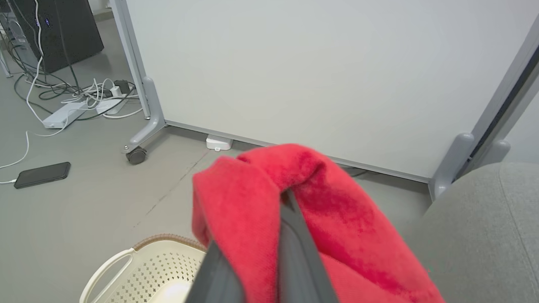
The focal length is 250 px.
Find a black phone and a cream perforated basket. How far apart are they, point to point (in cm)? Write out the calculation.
Black phone: pixel (41, 174), depth ≈ 81.4 cm
Cream perforated basket: pixel (115, 294), depth ≈ 42.6 cm
Offset in the image plane ≈ 52.7 cm
Depth offset = 81.4 − 42.6 = 38.8 cm
Straight-line distance = √(offset in the image plane² + depth offset²) = √(52.7² + 38.8²) = 65.4 cm
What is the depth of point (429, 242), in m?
0.411
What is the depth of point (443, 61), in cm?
51.7
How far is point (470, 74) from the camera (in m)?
0.514
